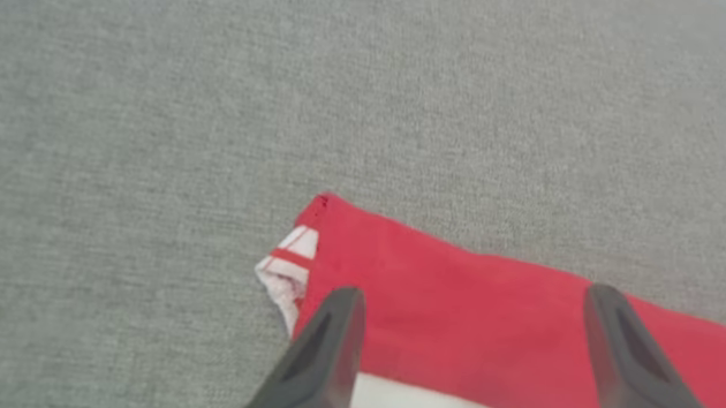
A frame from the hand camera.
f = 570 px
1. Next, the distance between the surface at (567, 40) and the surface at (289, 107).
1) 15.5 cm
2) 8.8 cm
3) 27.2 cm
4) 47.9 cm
1)
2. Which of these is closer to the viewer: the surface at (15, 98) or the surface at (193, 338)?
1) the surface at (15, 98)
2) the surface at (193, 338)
2)
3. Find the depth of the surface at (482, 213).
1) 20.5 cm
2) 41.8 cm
1)
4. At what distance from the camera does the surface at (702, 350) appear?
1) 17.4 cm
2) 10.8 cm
1)
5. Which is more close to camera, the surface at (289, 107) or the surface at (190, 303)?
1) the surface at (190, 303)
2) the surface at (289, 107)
1)
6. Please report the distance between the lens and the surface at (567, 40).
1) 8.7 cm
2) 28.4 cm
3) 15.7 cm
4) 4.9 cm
2)
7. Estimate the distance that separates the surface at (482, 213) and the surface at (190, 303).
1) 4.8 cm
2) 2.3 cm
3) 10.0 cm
3)
